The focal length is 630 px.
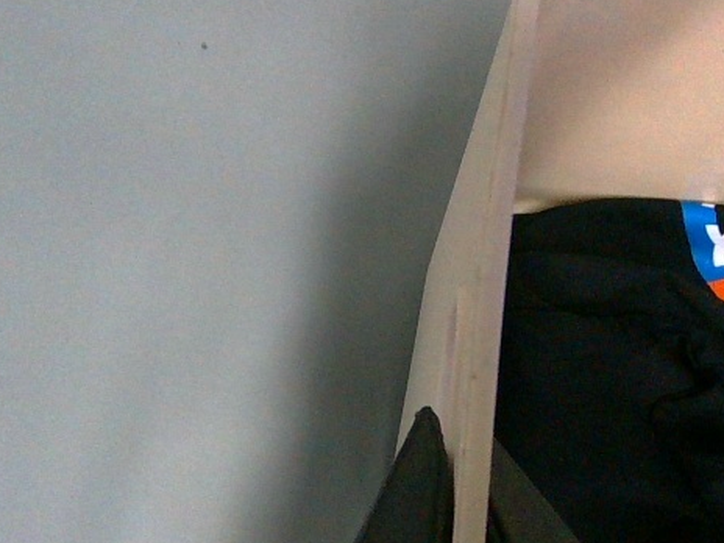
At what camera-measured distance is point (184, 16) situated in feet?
1.01

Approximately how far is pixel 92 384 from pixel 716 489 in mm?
267

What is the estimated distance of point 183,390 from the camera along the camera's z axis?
28.3 centimetres

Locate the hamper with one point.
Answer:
[481, 322]

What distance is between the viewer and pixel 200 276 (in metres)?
0.29

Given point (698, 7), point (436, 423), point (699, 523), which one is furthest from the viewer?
point (699, 523)

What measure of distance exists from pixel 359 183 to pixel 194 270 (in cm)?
8.7

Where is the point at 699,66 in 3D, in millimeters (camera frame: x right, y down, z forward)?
(103, -62, 190)

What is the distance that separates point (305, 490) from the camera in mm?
278

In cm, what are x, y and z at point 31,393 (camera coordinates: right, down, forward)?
(-15.0, 5.6, 28.2)

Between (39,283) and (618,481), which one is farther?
(39,283)

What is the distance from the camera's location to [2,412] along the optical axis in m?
0.28

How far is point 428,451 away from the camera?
0.08m

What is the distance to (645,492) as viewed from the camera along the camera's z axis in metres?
0.23

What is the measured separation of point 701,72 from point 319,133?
16.6cm

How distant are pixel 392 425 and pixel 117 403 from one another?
0.412ft

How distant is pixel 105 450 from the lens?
0.28 m

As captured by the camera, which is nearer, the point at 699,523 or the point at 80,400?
the point at 699,523
